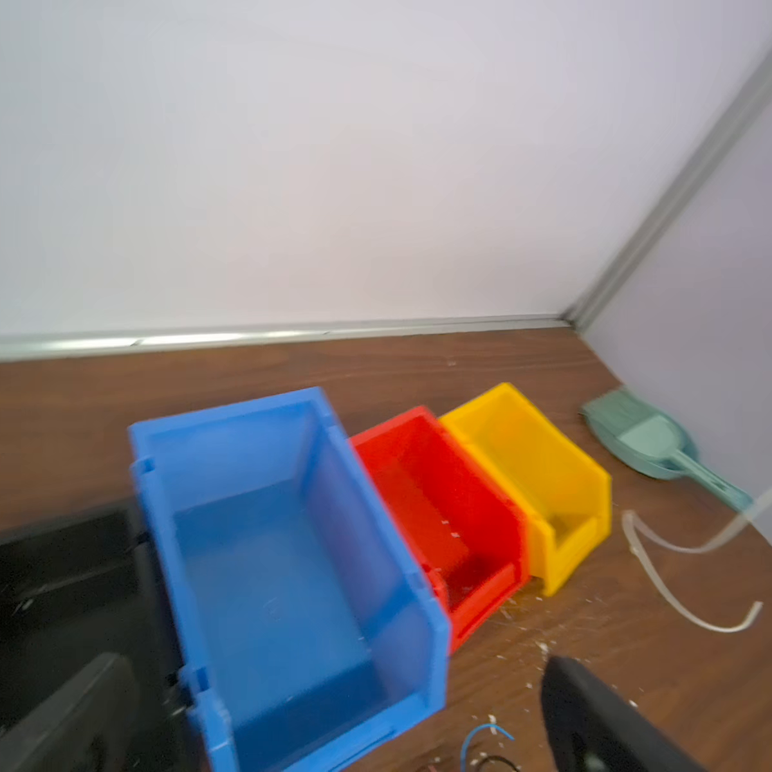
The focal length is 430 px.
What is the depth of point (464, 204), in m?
0.568
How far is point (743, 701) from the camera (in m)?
0.417
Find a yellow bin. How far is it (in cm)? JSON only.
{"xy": [538, 464], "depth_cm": 49.1}
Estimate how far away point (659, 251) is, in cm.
66.7
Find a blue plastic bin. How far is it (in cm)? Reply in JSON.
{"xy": [311, 617], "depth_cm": 36.6}
